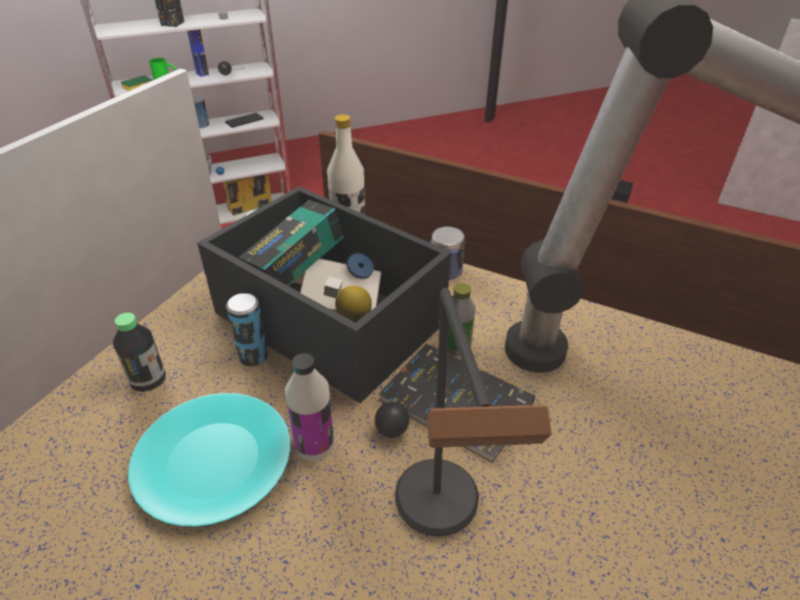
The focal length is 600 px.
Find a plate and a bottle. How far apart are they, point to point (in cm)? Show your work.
Plate: pixel (209, 459), depth ≈ 93.4 cm
Bottle: pixel (309, 410), depth ≈ 85.9 cm
Gap across the image ≈ 18.9 cm
Depth gap = 93.4 − 85.9 = 7.5 cm
Total distance = √(gap across the image² + depth gap²) = √(18.9² + 7.5²) = 20.3 cm
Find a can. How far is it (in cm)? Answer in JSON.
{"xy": [247, 329], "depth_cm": 102.7}
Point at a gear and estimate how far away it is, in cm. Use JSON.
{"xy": [356, 270], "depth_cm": 114.9}
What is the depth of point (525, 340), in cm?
107.9
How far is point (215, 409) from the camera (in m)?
0.999
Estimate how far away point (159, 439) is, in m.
0.951
